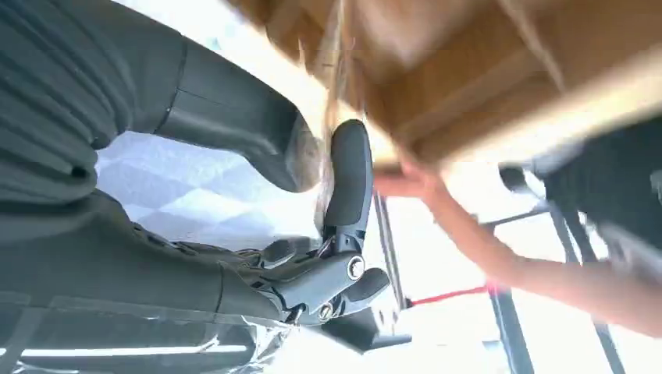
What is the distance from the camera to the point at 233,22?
24.6 cm

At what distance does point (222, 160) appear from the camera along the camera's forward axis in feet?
6.30

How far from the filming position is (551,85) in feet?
0.58

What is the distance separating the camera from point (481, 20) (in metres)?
0.19

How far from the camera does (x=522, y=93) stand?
187 mm

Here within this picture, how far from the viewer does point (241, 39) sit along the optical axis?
10.43 inches

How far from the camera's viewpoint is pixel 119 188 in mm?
2106
